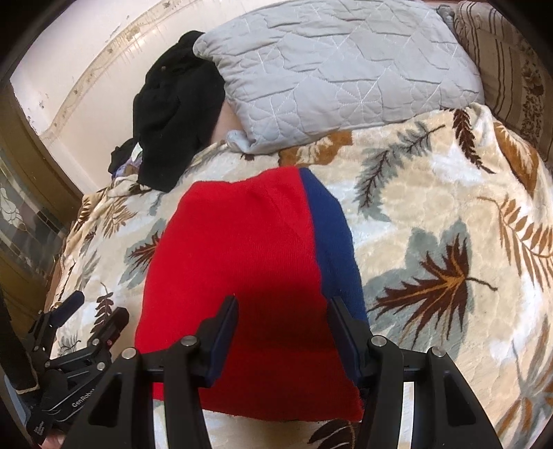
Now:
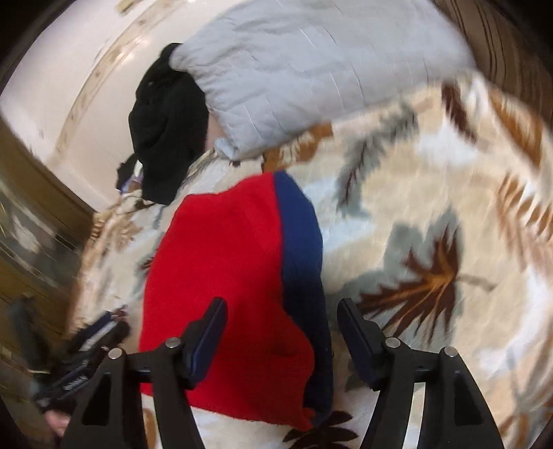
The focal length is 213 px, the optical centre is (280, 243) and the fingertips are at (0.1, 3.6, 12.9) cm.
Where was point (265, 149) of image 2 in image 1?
[283, 146]
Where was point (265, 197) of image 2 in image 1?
[294, 188]
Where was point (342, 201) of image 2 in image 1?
[363, 203]
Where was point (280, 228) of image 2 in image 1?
[312, 219]
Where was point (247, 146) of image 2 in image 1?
[266, 140]
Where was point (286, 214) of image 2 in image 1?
[318, 208]
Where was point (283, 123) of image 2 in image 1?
[305, 124]
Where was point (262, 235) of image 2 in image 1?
[292, 225]
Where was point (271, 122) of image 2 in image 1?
[294, 121]
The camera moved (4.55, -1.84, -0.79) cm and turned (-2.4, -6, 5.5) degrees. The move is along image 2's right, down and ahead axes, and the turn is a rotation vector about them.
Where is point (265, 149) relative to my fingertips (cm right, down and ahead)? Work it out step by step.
Same point in image 1: (283, 146)
Lens distortion: small
Corrected for the turn = (283, 146) rotated by (2.4, 6, -5.5) degrees = (296, 134)
Disparity in x = 296 - 265 = 31 px
Pixels from centre = 296 - 280 = 16 px
Depth = (focal length * move right - pixels from centre * move ahead) / disparity = (213 * 4.55 - 16 * (-0.79)) / 31 = (969.15 - (-12.64)) / 31 = 981.79 / 31 = 31.7 cm
Right of the camera: about -2.4 cm
Down from the camera: about -15.2 cm
Offset = (right, down, depth) - fingertips = (-2.4, -15.2, 31.7) - (0.1, 3.6, 12.9) = (-2.5, -18.8, 18.8) cm
Between the fingers? no
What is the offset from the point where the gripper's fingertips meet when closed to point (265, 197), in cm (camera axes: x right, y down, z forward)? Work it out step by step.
Same point in image 1: (294, 188)
Lens distortion: small
Corrected for the turn = (294, 188) rotated by (2.4, 6, -5.5) degrees = (311, 175)
Disparity in x = 311 - 265 = 46 px
Pixels from centre = 311 - 280 = 31 px
Depth = (focal length * move right - pixels from centre * move ahead) / disparity = (213 * 4.55 - 31 * (-0.79)) / 46 = (969.15 - (-24.49)) / 46 = 993.64 / 46 = 21.6 cm
Right of the camera = (x - centre x) * depth / focal length = (265 - 280) * 21.6 / 213 = -1.5 cm
Down from the camera = (y - centre y) * depth / focal length = (197 - 243) * 21.6 / 213 = -4.7 cm
Offset = (right, down, depth) - fingertips = (-1.5, -4.7, 21.6) - (0.1, 3.6, 12.9) = (-1.6, -8.3, 8.7) cm
Between the fingers? no
